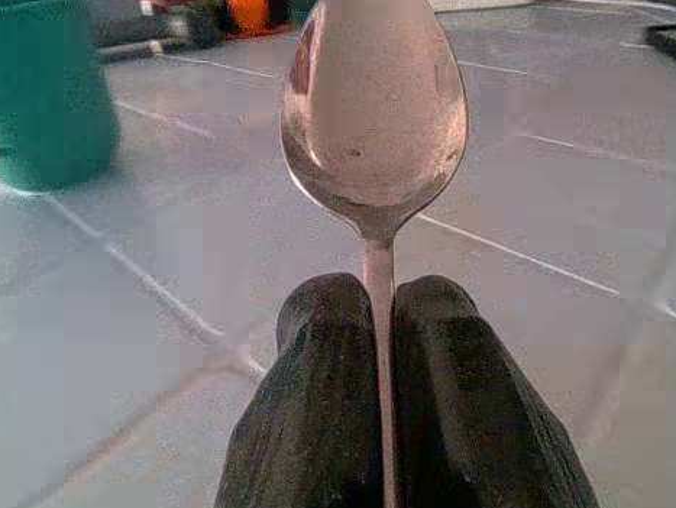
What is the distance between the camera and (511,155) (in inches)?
12.11

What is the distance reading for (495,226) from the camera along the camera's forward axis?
244 millimetres

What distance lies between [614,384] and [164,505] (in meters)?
0.12

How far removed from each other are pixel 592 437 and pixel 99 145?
28.9 cm

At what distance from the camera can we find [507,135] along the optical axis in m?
0.33

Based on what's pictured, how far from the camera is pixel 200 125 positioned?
0.40 metres

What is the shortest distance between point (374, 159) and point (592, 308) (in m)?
0.11

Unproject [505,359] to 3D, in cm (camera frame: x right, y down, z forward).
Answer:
(2.1, 1.3, 7.2)

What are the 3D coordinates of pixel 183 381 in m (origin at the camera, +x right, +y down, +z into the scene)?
(-0.048, 0.040, 0.184)

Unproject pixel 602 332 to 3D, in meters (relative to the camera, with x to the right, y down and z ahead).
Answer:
(0.083, 0.024, 0.182)

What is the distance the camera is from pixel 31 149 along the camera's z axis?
12.17 inches

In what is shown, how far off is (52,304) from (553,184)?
0.727 ft

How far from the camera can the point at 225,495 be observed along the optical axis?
0.06 meters

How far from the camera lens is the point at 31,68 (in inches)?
11.37

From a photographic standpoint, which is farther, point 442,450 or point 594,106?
point 594,106

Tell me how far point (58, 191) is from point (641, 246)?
0.954 feet

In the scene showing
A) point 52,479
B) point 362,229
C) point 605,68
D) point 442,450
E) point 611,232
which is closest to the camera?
point 442,450

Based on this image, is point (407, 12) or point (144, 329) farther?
point (144, 329)

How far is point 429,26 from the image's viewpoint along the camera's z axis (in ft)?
0.43

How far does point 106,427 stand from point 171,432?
21 mm

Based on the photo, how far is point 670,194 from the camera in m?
0.25

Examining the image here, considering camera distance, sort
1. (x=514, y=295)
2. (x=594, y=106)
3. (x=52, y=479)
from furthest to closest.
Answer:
1. (x=594, y=106)
2. (x=514, y=295)
3. (x=52, y=479)

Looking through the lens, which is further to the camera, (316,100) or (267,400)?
(316,100)
